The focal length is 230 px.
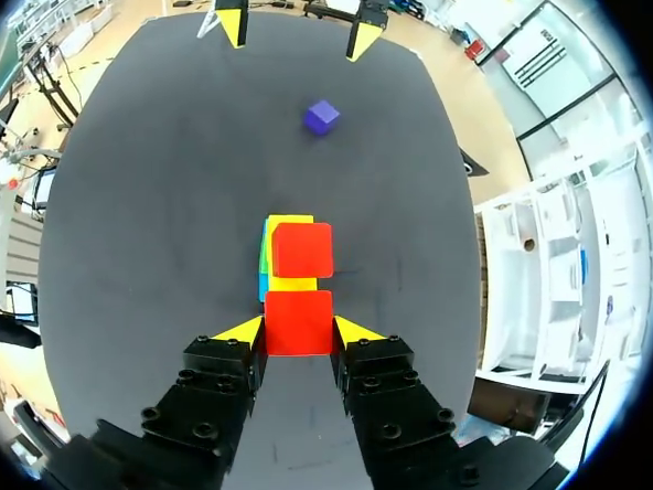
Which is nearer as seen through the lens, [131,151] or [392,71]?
[131,151]

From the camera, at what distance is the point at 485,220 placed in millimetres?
1293

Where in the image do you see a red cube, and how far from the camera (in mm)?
(298, 321), 106 mm

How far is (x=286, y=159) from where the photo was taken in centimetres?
25.7

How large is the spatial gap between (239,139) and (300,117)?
87mm

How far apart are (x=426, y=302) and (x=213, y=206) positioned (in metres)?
0.287

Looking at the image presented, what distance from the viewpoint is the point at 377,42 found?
1.224ft

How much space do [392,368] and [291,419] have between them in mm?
216

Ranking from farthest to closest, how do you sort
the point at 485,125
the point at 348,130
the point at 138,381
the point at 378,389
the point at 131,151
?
1. the point at 485,125
2. the point at 348,130
3. the point at 131,151
4. the point at 138,381
5. the point at 378,389

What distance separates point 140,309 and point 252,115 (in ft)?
0.870

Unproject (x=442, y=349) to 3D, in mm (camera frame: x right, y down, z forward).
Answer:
(173, 153, 288)

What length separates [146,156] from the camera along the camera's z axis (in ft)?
0.660

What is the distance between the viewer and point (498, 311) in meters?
1.196

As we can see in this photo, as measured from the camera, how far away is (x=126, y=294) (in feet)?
0.575

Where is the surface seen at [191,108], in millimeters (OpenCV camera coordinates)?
(-172, -177, 227)

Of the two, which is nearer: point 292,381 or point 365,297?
point 292,381

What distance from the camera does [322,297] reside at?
0.369 ft

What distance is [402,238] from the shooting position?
0.290m
